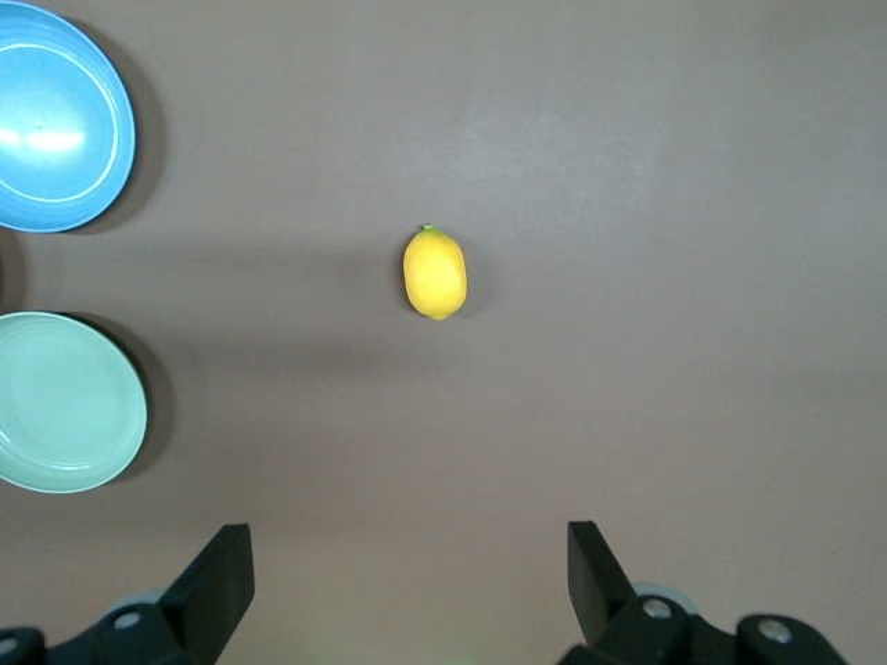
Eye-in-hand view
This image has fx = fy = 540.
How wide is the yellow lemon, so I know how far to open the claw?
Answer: Roughly 60 mm.
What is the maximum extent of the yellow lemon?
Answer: Looks like 86 mm.
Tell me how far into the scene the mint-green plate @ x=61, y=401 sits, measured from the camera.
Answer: Roughly 565 mm from the viewpoint.
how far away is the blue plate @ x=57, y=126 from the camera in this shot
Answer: Its depth is about 504 mm.
